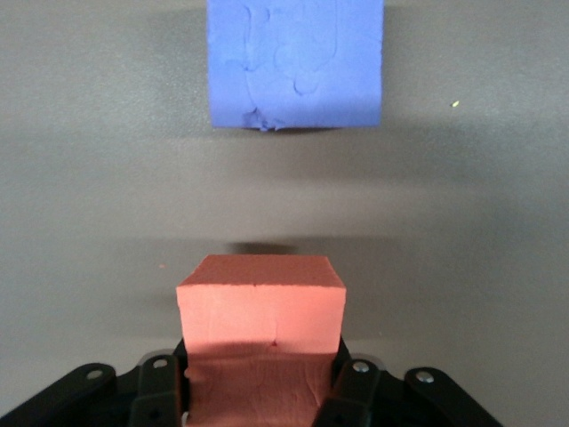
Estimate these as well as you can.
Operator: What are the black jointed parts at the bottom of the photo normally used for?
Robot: Gripping and holding objects
Operator: Would pixel (x=275, y=232) be more than 500 mm from the camera in this shot? Write 1 for yes and 0 for no.
Robot: 0
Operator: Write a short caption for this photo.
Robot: Two colored blocks on a gray surface
Operator: Ranking pixel (x=152, y=149) and the block @ (x=260, y=330) by distance from the camera, which comes out farther?
Robot: pixel (x=152, y=149)
Operator: What is the distance between the camera and the spot @ (x=294, y=63) in millimetres?
Robot: 119
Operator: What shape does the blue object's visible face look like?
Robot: Roughly rectangular
Operator: Estimate depth: pixel (x=95, y=214). Use millimetres.
Robot: 195
